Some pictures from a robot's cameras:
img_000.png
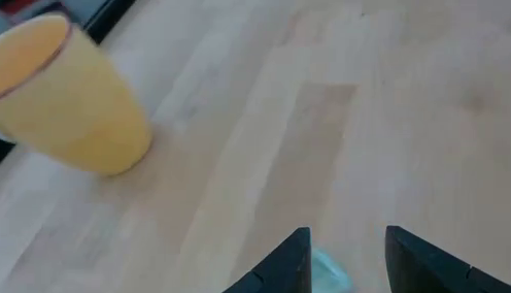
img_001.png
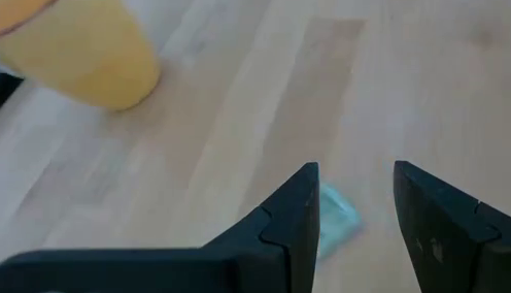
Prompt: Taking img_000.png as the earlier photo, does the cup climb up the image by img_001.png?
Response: yes

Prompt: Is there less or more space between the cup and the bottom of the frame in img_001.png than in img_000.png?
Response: more

